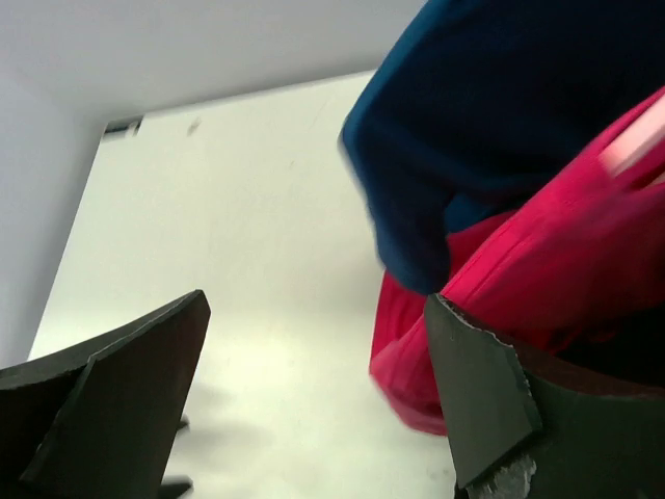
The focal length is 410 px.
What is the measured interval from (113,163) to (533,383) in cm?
97.9

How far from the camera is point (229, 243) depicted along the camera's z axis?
0.682 meters

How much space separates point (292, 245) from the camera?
24.93 inches

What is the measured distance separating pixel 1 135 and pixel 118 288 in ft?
1.226

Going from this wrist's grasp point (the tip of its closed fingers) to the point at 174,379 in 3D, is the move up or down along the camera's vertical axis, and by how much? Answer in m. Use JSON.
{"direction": "down", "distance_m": 0.020}

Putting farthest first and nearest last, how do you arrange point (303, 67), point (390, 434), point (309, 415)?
point (303, 67) → point (309, 415) → point (390, 434)

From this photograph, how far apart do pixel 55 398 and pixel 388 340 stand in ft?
1.571

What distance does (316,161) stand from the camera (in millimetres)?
671

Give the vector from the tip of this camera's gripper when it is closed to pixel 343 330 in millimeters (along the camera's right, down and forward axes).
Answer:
(21, 85, 407)

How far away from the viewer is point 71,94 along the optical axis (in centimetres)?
85.6

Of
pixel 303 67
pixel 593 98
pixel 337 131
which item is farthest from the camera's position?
pixel 303 67

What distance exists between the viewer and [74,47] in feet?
2.407

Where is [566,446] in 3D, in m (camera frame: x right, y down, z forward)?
(0.036, 0.029, 0.062)

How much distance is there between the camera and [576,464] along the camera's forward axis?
6.2 centimetres

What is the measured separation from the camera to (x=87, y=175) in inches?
36.51

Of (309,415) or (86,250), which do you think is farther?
(86,250)

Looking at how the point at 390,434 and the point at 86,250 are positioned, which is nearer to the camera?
the point at 390,434

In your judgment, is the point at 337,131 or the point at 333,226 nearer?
the point at 333,226

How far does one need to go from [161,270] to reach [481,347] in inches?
27.92

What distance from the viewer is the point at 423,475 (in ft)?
1.510

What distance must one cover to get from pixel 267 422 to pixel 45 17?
2.464ft

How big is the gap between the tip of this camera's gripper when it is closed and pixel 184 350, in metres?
0.048

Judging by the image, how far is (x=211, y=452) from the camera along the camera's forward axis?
56.6 centimetres

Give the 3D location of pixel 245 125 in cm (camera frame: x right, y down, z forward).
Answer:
(-16.4, -24.5, 76.3)

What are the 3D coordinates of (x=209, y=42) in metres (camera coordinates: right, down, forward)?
(-0.213, -0.368, 0.695)

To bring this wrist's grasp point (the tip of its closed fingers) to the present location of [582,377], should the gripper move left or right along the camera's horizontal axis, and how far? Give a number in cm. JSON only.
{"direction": "right", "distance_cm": 5.3}

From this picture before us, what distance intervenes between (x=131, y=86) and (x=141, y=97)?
3.1 cm
